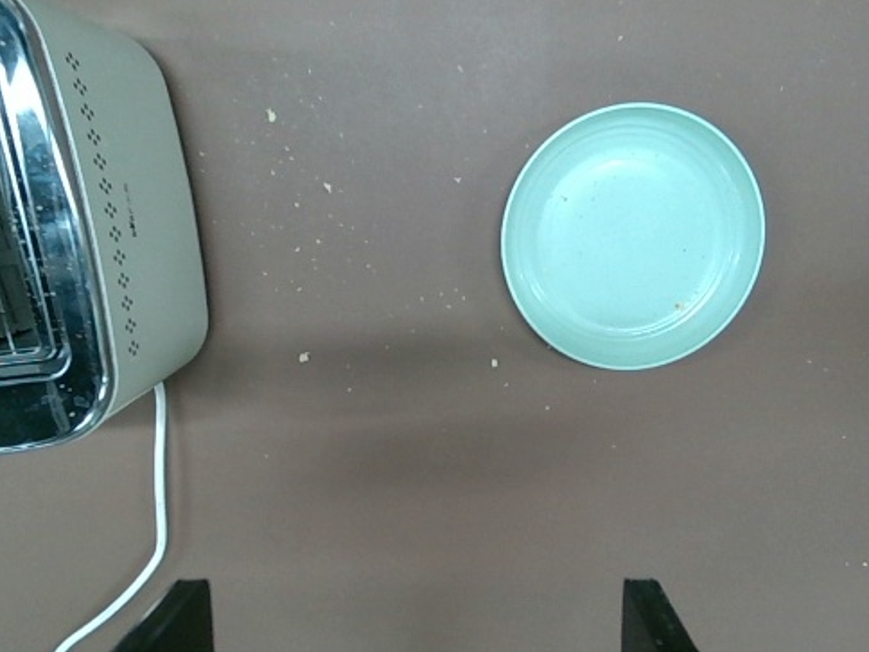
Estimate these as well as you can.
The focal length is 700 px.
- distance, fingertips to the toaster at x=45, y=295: 29.1 centimetres
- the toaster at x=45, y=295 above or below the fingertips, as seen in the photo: above
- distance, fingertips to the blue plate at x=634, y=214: 41.9 centimetres
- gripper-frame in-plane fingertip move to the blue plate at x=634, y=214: right: 14.0 centimetres, up: 11.8 centimetres
